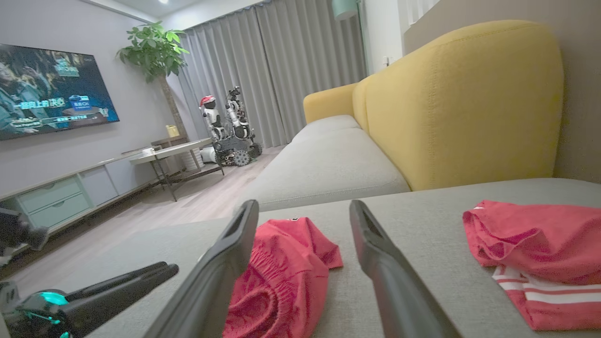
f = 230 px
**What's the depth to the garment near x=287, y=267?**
22.0 centimetres or so.

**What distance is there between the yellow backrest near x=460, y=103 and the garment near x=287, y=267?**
I get 53.0 centimetres.

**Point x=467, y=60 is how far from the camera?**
I'd estimate 47.7 centimetres.

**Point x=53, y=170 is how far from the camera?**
Looks like 193.5 centimetres.

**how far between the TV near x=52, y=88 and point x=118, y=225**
I'd say 139.5 centimetres.

